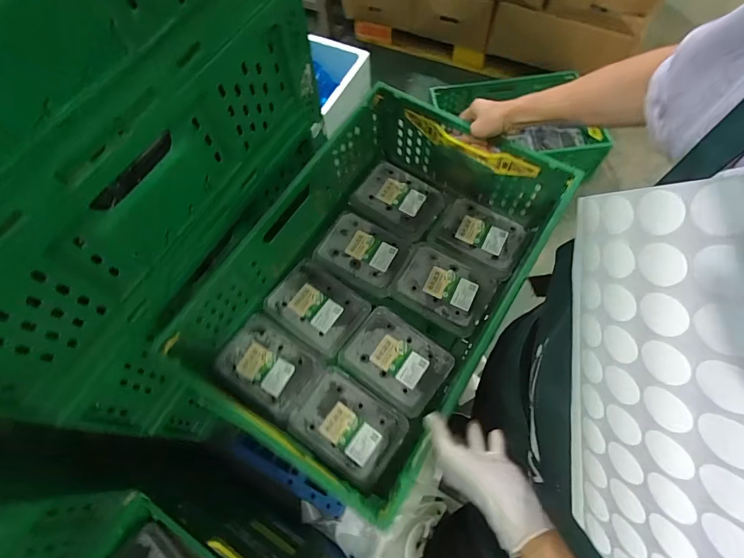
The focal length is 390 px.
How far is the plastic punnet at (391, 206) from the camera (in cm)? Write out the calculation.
Endpoints: (362, 181), (434, 221)
Physical span ≈ 17.1 cm
Span in pixels = √((434 - 362)² + (221 - 181)²) = 82 px
Distance from the camera = focal length · physical span / span in pixels = 390 · 17.1 / 82 = 81.3 cm
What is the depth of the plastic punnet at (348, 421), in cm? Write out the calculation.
Endpoints: (306, 398), (391, 460)
Physical span ≈ 17.2 cm
Span in pixels = √((391 - 306)² + (460 - 398)²) = 105 px
Distance from the camera = focal length · physical span / span in pixels = 390 · 17.2 / 105 = 63.9 cm
